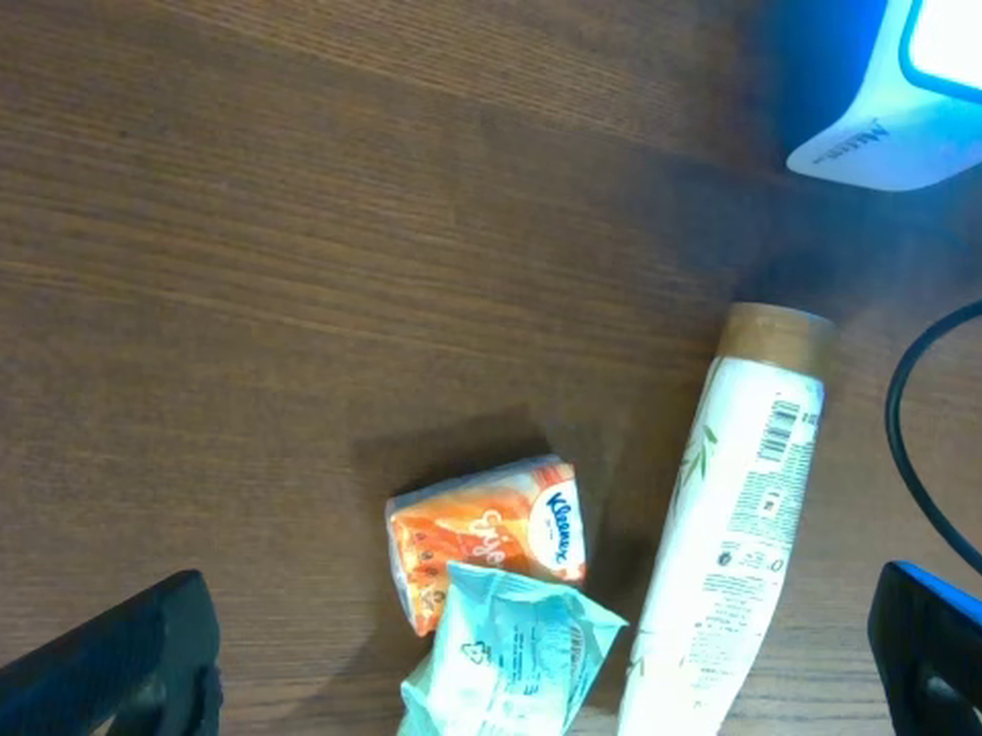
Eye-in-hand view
Compared with the jaws, the orange packet @ x=498, y=518 is off to the left.
Depth-wise, along the approach, the orange packet @ x=498, y=518 lies in front of the fingers by 13.4 cm.
